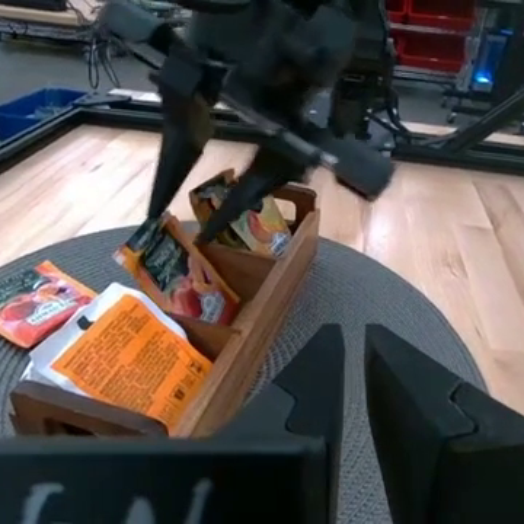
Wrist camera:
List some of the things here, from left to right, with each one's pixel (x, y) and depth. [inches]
- orange and white packet: [121, 350], 8.8 in
- red snack pouch: [165, 261], 11.1 in
- wooden box: [267, 286], 11.4 in
- red plastic bin: [425, 51], 148.7 in

